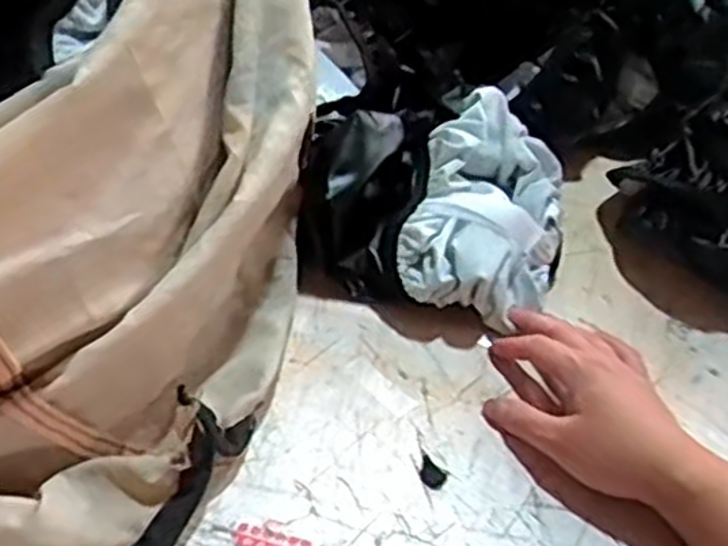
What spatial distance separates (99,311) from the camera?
48.6 centimetres

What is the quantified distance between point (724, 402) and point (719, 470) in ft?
0.378

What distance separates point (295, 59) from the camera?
59.4cm

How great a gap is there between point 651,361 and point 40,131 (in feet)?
1.404

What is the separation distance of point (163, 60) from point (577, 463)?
0.330m

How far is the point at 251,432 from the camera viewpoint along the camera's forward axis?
558mm

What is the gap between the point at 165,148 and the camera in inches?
19.68

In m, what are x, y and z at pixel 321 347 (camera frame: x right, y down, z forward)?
(-0.030, 0.052, 0.626)

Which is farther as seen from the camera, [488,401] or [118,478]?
[488,401]

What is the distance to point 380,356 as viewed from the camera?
2.046 feet

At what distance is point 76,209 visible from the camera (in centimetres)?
45.5

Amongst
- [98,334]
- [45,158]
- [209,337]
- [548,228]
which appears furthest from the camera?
[548,228]

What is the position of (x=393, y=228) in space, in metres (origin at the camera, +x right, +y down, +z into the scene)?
(0.021, -0.032, 0.640)

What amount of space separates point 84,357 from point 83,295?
1.40 inches

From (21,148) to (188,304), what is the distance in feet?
0.480

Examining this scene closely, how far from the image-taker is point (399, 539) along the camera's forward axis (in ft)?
1.692

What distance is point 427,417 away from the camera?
0.583 m

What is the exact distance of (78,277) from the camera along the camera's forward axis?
0.466 m

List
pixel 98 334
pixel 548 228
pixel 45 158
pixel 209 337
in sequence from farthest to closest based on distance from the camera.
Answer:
pixel 548 228 → pixel 209 337 → pixel 98 334 → pixel 45 158

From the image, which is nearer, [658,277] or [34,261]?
[34,261]

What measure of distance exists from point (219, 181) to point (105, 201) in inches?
3.76

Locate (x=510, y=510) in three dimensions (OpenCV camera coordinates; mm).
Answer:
(87, 142, 533)
